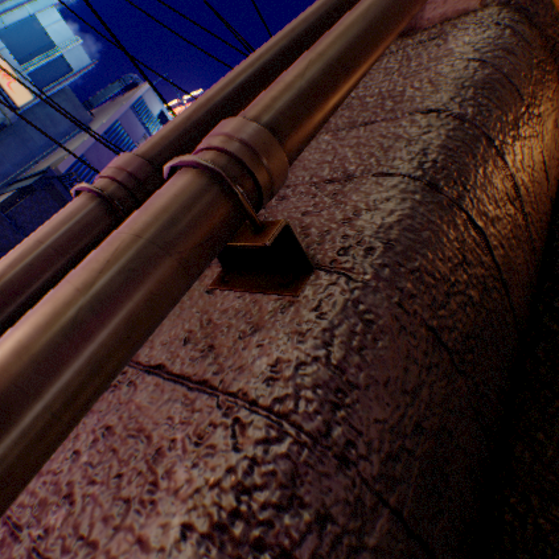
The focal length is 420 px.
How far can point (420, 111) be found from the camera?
149 centimetres

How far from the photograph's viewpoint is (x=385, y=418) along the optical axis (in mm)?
915

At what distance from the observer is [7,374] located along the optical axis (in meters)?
0.65

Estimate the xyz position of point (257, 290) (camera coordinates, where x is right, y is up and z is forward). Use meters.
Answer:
(-0.06, -0.02, 1.13)

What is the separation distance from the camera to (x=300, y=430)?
829 millimetres

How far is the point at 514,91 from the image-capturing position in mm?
1681

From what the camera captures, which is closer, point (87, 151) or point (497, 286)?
point (497, 286)

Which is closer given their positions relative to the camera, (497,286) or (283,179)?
(283,179)

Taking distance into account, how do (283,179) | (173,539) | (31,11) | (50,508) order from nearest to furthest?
(173,539) → (50,508) → (283,179) → (31,11)

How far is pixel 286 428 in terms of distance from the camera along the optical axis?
32.5 inches

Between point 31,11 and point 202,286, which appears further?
point 31,11

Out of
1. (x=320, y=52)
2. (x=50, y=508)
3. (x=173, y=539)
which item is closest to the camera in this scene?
(x=173, y=539)

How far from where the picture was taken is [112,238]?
83 centimetres

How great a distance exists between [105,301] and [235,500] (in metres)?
0.41

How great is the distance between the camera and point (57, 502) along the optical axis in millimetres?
894

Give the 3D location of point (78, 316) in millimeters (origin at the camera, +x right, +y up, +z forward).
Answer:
(-351, -63, 717)

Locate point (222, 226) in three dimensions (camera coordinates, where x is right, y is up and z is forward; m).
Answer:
(-0.13, 0.12, 0.93)

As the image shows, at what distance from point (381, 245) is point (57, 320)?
2.51 feet

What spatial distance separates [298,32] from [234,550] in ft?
6.83

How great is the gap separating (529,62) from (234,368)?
6.11 feet

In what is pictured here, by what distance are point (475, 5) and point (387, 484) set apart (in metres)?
2.22

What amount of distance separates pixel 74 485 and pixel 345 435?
0.58m

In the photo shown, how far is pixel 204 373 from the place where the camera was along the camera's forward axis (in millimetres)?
987
